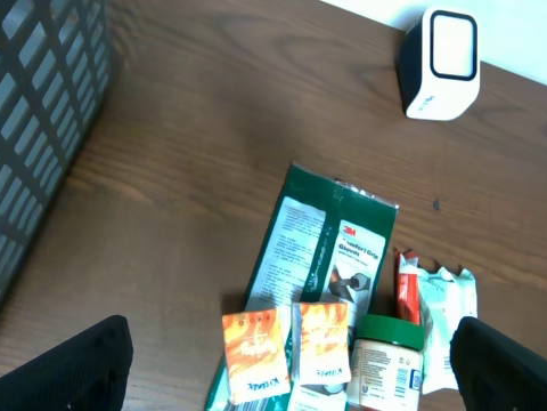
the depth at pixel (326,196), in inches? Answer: Depth: 17.0 in.
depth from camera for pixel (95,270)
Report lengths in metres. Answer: Roughly 0.360 m from the viewpoint.
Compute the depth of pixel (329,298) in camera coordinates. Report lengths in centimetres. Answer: It's 39.1 cm away.
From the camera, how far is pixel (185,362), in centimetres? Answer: About 35.3 cm from the camera.
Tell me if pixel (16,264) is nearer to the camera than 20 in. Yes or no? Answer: yes
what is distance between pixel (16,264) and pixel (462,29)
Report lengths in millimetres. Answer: Close to 555 mm.
